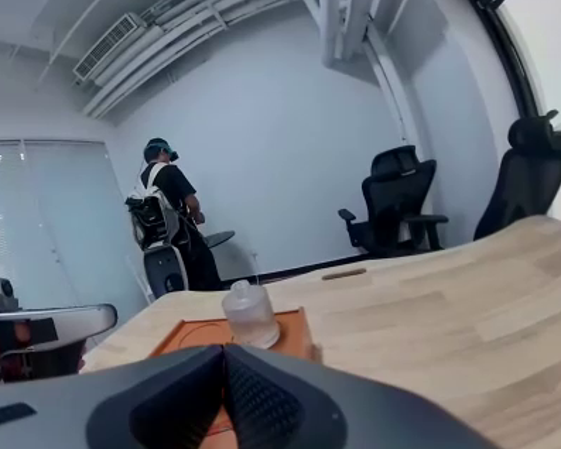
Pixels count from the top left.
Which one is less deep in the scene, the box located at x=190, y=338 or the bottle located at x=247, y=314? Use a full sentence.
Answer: Between the bottle located at x=247, y=314 and the box located at x=190, y=338, the nearer to the camera turns out to be the bottle.
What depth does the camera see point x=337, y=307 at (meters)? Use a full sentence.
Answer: The z-distance from the camera to point x=337, y=307 is 0.443m.
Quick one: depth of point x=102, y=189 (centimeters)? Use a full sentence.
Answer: Point x=102, y=189 lies at roughly 190.5cm from the camera.
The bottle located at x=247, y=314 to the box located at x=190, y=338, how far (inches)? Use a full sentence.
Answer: The distance separating the bottle located at x=247, y=314 and the box located at x=190, y=338 is roughly 6.0in.
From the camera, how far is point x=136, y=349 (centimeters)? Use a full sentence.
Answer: The z-distance from the camera to point x=136, y=349 is 39.9cm.
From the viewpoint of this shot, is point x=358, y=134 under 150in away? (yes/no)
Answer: Yes.
